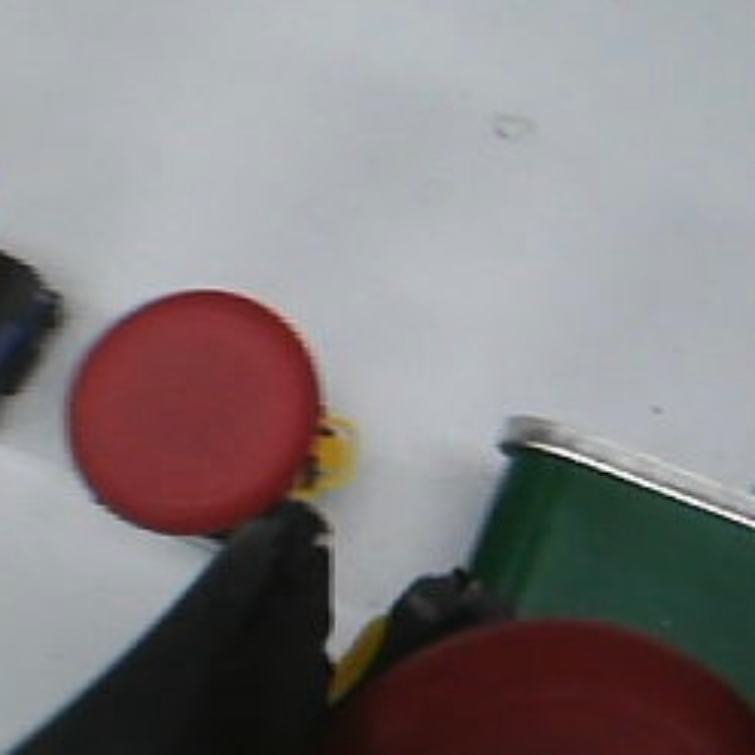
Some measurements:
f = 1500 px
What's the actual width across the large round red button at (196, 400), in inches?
I'd estimate 1.5in.
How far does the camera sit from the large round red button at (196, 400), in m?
Close to 0.232m.
